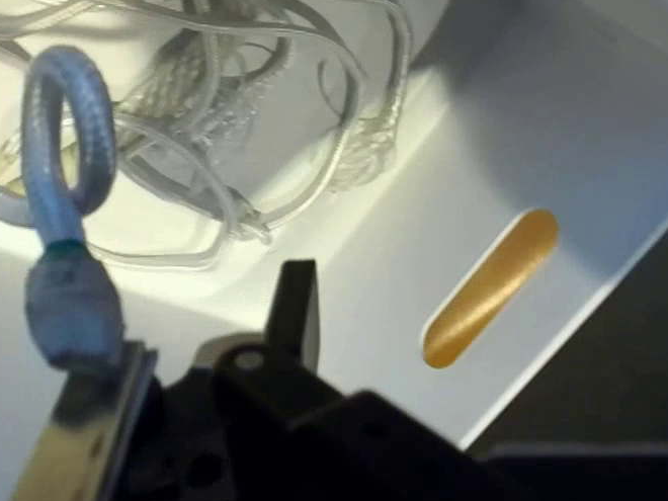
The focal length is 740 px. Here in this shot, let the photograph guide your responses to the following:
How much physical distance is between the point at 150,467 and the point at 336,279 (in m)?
0.332

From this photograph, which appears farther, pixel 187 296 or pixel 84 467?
pixel 187 296

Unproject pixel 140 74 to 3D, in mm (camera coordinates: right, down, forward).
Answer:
(-90, -82, 350)

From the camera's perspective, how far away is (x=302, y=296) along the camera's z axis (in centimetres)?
14.1

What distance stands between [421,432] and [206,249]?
1.081 feet

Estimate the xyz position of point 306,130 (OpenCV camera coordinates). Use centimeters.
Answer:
(-1.4, -6.3, 38.7)

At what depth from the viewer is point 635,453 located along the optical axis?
0.315ft

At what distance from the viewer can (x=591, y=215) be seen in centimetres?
33.5

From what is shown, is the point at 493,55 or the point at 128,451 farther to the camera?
the point at 493,55

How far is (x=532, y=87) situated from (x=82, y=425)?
326 millimetres

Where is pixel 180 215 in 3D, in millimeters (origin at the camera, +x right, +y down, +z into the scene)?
(-80, -19, 395)

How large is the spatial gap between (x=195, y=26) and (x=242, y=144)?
6.8 centimetres

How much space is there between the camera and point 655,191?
12.37 inches

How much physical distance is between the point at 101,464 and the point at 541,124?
318mm

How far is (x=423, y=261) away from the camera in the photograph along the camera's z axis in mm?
412

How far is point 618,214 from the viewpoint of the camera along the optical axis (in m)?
0.325

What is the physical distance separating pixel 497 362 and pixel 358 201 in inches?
4.85

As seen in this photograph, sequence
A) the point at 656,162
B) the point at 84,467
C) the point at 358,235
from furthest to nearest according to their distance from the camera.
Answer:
the point at 358,235, the point at 656,162, the point at 84,467

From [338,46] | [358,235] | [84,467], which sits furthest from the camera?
[358,235]

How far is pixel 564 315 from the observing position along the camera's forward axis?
0.331m

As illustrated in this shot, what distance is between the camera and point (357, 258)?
0.437 metres

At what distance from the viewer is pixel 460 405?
14.29 inches
